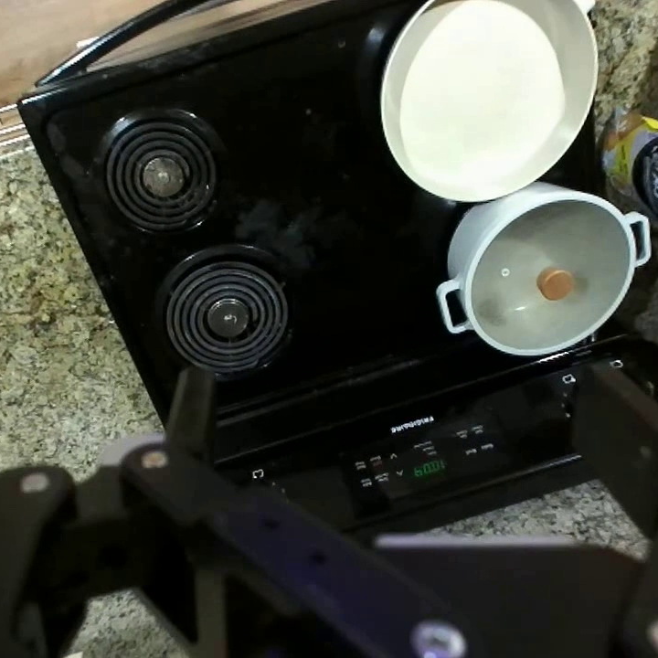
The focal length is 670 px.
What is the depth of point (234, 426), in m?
1.066
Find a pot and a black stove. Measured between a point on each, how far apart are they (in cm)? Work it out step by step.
Pot: pixel (546, 254), depth ~ 96.5 cm
Black stove: pixel (261, 234), depth ~ 96.7 cm
Offset in the image plane ~ 41.2 cm
Depth offset = 96.7 - 96.5 = 0.2 cm
Straight-line distance = sqrt(offset in the image plane**2 + depth offset**2) = sqrt(41.2**2 + 0.2**2) = 41.2 cm
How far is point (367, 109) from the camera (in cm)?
90.7
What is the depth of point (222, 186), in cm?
92.7
